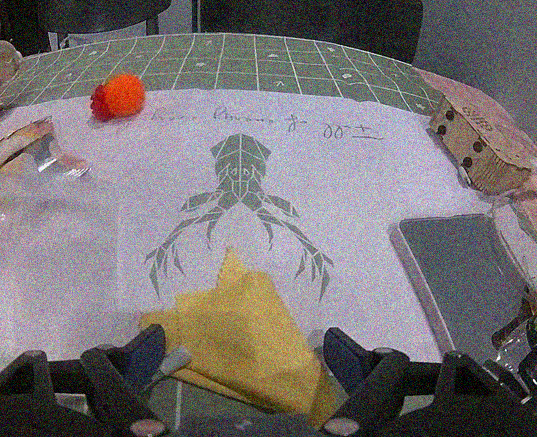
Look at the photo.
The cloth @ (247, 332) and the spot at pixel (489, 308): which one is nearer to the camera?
The cloth @ (247, 332)
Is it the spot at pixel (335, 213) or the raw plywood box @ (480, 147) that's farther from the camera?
The raw plywood box @ (480, 147)
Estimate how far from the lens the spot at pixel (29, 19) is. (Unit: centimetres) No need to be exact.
Approx. 199 cm
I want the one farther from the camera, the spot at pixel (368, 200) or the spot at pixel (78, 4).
The spot at pixel (78, 4)
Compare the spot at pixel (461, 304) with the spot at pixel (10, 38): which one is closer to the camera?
The spot at pixel (461, 304)
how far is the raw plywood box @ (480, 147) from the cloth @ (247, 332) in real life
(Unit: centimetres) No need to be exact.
Approx. 26 cm
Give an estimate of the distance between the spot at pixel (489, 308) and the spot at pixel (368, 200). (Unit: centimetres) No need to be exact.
Approx. 11 cm
